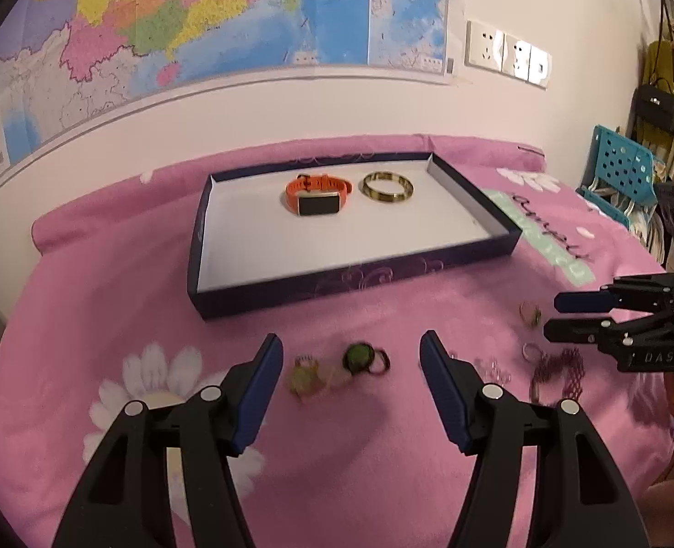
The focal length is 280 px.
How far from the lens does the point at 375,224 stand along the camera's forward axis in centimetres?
27.6

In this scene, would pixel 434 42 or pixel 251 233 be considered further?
pixel 434 42

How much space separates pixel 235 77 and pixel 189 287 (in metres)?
0.289

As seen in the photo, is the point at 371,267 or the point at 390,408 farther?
the point at 371,267

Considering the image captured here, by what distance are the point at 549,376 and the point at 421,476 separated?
0.118 metres

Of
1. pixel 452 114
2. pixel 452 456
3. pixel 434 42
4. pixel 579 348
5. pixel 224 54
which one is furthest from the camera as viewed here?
pixel 452 114

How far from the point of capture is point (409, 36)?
29.7cm

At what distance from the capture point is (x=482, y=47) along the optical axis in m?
0.316

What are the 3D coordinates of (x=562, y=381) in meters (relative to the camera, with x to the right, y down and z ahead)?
(0.163, 0.081, 0.145)

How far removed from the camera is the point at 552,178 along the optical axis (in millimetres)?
423

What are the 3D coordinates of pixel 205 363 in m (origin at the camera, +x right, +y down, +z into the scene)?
(-0.089, 0.060, 0.168)

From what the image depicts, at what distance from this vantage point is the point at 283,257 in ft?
0.788

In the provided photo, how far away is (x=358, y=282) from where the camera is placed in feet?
0.689

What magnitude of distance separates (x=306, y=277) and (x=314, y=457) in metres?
0.115

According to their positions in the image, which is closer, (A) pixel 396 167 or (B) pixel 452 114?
(A) pixel 396 167

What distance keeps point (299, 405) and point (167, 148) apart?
37.0cm

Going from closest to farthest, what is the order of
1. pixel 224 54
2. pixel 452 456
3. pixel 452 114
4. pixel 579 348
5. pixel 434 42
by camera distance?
pixel 452 456, pixel 579 348, pixel 224 54, pixel 434 42, pixel 452 114

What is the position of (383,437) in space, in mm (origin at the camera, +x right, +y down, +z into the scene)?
(24, 90, 136)

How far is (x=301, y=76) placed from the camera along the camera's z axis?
31.1cm

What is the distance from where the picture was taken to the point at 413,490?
111 mm

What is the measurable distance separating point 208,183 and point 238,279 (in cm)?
13.9

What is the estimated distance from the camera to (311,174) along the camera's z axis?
32.5 cm

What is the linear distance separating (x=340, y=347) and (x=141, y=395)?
0.474ft
